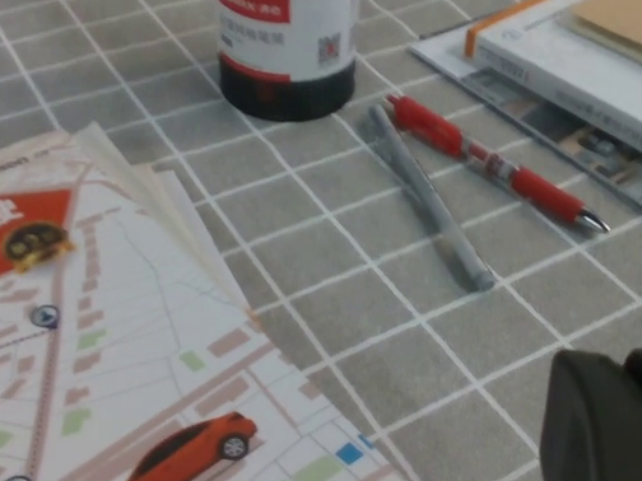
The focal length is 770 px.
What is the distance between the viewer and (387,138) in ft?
1.408

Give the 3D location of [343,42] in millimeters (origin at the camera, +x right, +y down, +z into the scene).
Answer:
(12, -110, 428)

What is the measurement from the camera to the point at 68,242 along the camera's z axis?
31.8 centimetres

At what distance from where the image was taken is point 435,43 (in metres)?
0.511

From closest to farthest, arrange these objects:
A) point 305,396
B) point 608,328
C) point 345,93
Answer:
point 305,396 → point 608,328 → point 345,93

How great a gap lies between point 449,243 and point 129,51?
248 mm

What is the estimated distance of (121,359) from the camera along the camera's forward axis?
278mm

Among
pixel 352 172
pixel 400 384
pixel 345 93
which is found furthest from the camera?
pixel 345 93

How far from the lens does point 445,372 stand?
324 millimetres

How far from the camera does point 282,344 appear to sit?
332mm

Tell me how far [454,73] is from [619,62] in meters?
0.096

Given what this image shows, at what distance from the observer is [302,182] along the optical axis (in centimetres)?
41.0

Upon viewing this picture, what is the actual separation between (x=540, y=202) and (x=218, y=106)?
0.192 metres

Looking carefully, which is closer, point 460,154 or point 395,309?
point 395,309

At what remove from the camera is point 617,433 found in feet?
0.283

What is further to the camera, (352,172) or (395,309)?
(352,172)

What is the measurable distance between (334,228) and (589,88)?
176 mm

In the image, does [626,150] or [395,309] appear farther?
[626,150]

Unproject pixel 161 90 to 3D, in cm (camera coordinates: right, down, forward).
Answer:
(-9.6, -9.0, 46.5)

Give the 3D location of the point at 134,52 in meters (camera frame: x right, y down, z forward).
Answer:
(-0.119, -0.120, 0.492)

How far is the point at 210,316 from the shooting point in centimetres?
29.4

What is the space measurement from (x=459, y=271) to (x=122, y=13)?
12.09 inches

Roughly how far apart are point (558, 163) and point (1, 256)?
0.288m
